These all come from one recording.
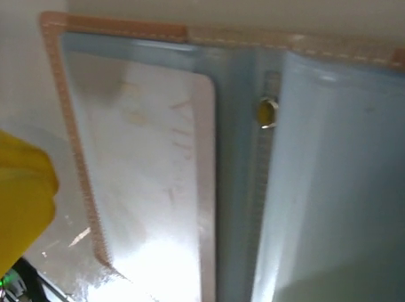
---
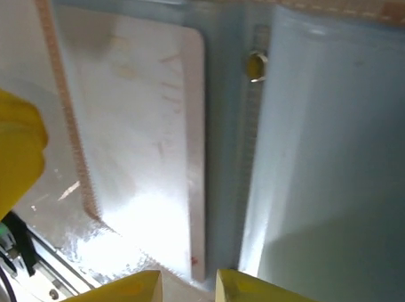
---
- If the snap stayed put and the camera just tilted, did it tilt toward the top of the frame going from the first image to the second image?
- No
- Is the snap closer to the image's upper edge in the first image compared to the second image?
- No
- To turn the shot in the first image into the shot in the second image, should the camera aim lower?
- Yes
